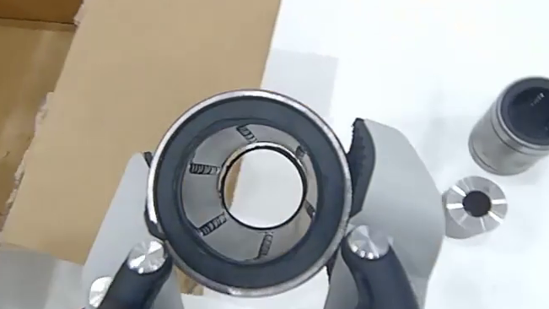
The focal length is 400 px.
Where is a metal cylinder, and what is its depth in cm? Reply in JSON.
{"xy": [533, 116], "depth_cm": 26.9}
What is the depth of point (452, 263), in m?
0.301
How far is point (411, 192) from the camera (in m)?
0.089
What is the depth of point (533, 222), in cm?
29.5
